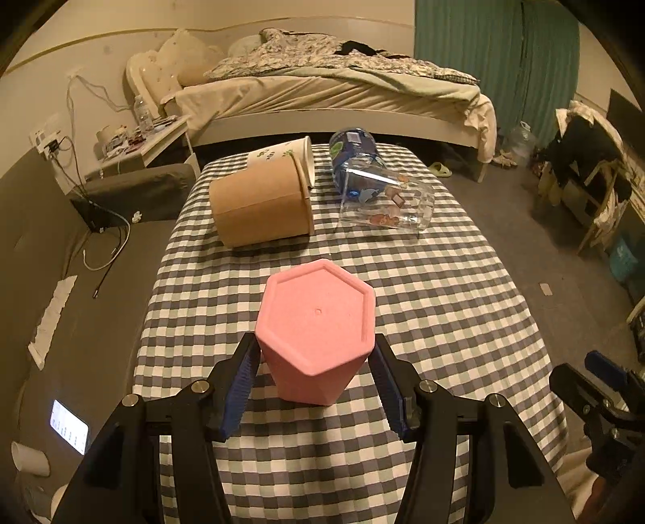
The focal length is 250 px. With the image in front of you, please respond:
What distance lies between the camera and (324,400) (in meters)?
0.133

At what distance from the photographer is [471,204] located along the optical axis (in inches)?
45.59

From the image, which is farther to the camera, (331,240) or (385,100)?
(385,100)

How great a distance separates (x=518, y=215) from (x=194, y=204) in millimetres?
1686

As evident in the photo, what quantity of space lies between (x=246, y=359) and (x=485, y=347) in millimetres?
199

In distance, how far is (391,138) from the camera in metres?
1.348

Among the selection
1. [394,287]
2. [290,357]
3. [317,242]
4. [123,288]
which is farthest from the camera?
[123,288]

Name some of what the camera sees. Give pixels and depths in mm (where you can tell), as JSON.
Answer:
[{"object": "phone screen", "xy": [69, 426]}, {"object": "checked cloth", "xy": [423, 290], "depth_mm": 215}, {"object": "pink cup", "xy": [319, 335], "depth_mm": 92}, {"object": "brown tub", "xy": [262, 206], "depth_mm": 205}]

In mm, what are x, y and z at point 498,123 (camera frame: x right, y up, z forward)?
(2352, 1936, 2037)

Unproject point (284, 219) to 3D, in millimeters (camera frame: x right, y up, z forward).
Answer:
(-25, 50, 215)

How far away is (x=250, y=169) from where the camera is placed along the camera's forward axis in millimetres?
213

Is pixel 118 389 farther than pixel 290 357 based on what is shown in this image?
Yes

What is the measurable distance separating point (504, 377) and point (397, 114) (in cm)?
132.8

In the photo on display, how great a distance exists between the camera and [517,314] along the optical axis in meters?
0.189

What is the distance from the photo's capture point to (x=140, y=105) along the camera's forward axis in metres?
0.658

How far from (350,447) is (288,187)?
0.680ft

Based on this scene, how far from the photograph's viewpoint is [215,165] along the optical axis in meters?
0.391

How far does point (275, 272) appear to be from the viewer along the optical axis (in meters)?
0.234
